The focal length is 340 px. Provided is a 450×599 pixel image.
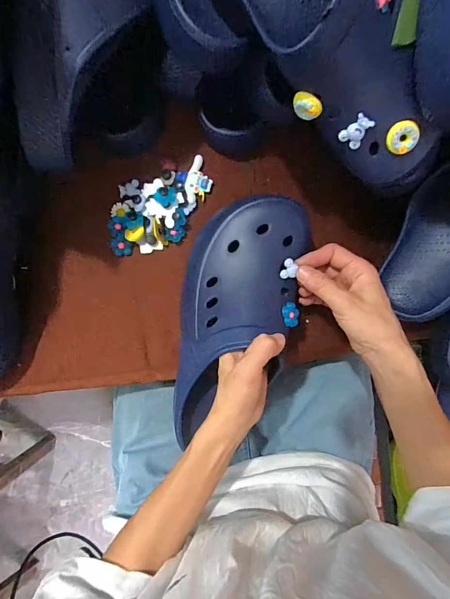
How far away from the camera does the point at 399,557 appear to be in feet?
0.918

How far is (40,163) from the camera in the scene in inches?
13.04

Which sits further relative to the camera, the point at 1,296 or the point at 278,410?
the point at 278,410

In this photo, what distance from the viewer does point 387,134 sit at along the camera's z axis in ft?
0.953

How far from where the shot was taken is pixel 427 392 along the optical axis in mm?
317

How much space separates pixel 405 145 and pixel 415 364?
0.188 metres

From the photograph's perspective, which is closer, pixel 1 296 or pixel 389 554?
pixel 389 554

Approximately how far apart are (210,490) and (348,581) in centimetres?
13.7

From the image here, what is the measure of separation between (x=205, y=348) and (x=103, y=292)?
164 millimetres

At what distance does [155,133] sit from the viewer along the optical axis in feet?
1.372

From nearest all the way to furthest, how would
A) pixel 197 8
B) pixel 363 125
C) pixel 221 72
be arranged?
pixel 363 125
pixel 197 8
pixel 221 72

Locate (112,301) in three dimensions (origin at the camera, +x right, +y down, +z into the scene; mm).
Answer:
(-137, 4, 426)

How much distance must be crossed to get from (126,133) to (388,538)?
502mm

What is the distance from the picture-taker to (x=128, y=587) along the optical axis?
0.289 m

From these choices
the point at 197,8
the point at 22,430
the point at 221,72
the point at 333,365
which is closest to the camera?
the point at 197,8

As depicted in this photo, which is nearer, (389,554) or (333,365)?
(389,554)

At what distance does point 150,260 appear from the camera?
424mm

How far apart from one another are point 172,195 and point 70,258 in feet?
0.466

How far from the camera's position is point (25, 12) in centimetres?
27.5

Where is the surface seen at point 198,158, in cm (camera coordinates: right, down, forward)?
(-3.1, -17.0, 43.0)

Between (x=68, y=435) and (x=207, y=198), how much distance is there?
36.98 inches

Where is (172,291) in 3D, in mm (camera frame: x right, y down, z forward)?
(-65, -9, 433)

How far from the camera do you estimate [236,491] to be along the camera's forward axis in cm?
40.6
